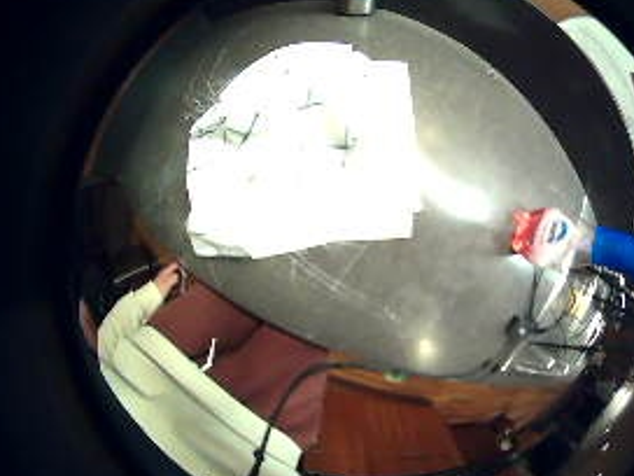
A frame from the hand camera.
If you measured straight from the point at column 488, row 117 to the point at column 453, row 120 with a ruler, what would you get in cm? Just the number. 8.4
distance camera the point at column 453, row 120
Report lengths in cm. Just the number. 21.0
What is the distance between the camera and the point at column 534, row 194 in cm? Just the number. 18.1
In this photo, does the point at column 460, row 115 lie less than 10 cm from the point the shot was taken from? No.
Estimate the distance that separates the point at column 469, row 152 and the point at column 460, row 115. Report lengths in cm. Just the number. 7.1
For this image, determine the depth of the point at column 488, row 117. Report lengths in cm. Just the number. 19.2
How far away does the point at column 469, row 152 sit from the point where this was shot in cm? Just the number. 20.9
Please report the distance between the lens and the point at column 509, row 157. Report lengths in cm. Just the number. 19.1
